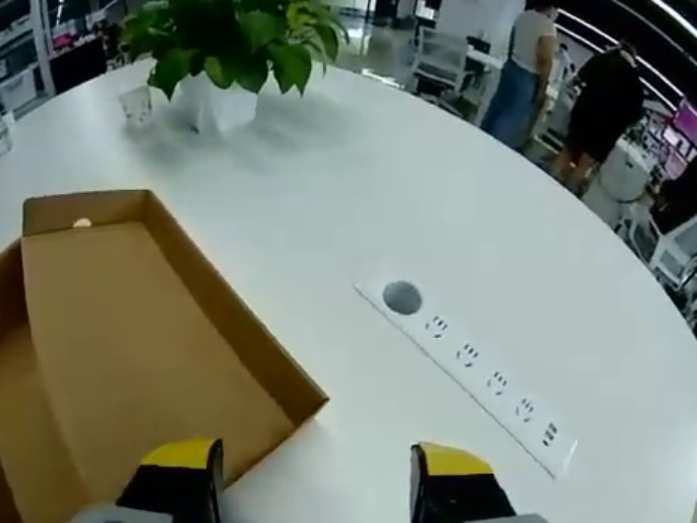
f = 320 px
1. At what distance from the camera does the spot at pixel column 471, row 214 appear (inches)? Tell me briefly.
I'd say 17.5in.
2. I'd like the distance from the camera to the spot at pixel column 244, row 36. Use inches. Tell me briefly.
Approximately 13.6in.
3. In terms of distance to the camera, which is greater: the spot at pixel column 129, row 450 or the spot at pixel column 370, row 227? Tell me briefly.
Probably the spot at pixel column 370, row 227.
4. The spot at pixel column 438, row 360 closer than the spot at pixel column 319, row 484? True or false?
False.
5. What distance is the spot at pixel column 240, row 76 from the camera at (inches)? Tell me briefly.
The depth is 15.3in.
